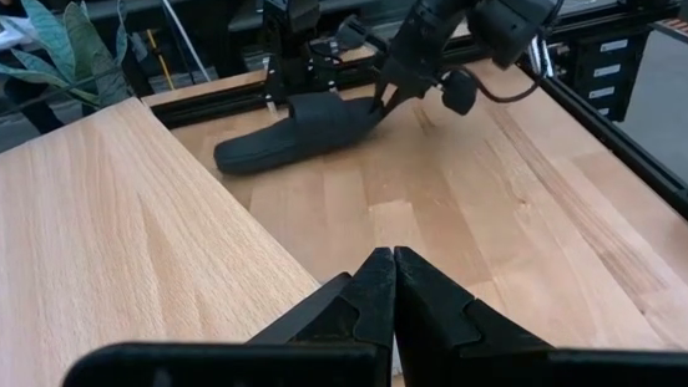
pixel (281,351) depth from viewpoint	3.5 cm
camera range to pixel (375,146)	55.0 cm
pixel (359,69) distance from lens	70.5 cm
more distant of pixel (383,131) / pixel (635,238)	Pixel (383,131)
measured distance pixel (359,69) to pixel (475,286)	47.2 cm
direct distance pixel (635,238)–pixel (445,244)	16.9 cm
